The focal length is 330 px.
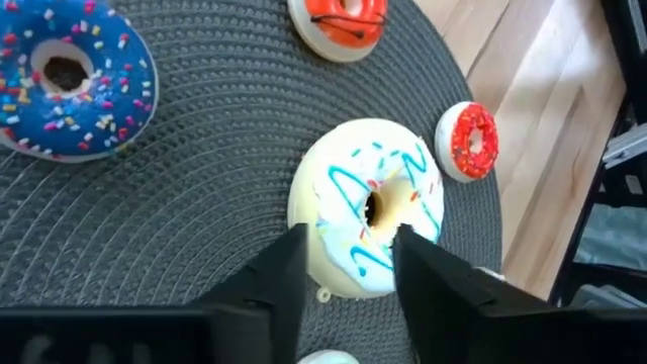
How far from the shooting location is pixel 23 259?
10.2 centimetres

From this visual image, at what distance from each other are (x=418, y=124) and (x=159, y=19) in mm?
143

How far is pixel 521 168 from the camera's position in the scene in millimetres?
272

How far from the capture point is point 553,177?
1.007 feet

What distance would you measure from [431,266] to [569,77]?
13.38 inches

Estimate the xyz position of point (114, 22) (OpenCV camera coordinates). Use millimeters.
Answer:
(-64, -49, 98)

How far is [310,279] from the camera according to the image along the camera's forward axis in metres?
0.163

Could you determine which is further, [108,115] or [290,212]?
[290,212]

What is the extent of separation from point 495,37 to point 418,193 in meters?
0.166

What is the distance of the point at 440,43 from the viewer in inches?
8.10

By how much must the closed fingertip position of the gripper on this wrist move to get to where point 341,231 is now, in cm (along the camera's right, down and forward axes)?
(-0.4, -0.1, 2.0)

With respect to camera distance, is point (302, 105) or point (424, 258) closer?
point (424, 258)

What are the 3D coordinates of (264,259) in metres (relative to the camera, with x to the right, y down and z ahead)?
(-0.014, 0.018, 0.077)

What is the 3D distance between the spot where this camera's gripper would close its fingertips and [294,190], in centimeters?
4.6

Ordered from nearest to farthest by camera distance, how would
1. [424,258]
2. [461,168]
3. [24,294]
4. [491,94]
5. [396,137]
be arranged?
[424,258] → [24,294] → [396,137] → [461,168] → [491,94]

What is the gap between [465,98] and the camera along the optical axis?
0.729ft

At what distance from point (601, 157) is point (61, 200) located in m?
0.479

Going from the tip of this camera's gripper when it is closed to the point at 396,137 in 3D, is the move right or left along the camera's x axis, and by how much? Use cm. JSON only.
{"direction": "right", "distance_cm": 2.2}

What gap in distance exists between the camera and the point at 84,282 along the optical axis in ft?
0.365

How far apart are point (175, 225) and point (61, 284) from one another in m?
0.039

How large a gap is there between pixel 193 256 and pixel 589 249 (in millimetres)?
1886

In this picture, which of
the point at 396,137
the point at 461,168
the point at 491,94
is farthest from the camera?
the point at 491,94

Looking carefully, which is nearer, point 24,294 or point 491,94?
point 24,294

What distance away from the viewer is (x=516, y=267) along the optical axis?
27.9 cm

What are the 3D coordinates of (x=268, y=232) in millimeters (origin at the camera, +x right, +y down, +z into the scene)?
(-26, 21, 149)

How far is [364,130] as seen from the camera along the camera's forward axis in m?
0.141

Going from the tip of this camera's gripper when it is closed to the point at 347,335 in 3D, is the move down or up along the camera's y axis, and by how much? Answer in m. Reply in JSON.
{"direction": "down", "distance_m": 0.062}
